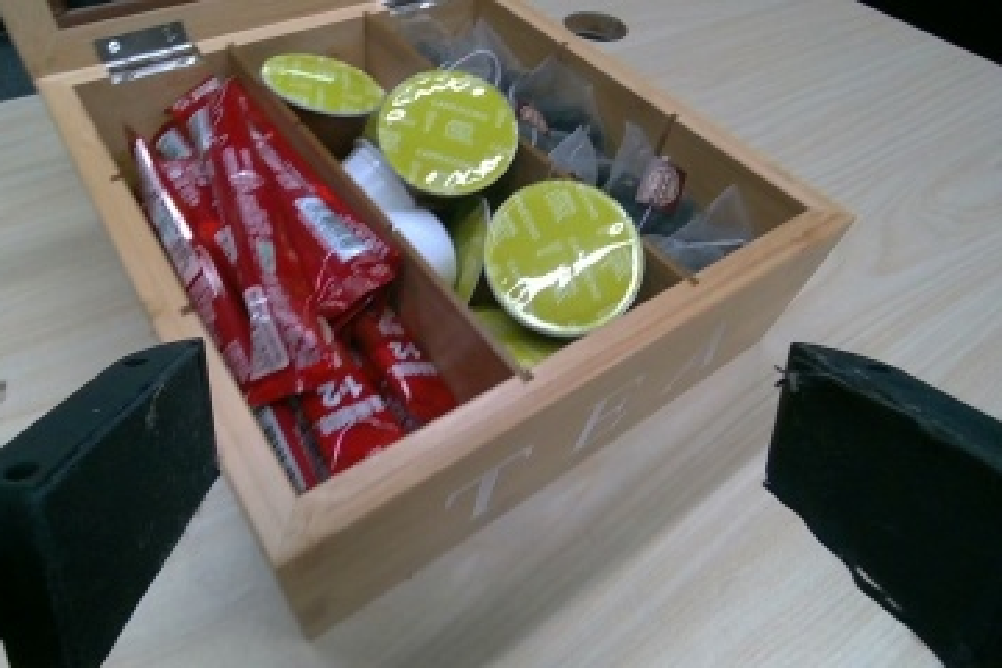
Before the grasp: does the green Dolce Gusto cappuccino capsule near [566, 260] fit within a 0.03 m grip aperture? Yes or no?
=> No.
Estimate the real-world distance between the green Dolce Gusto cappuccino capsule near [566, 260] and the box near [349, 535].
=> About 0.111 m.
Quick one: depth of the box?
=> About 0.145 m.
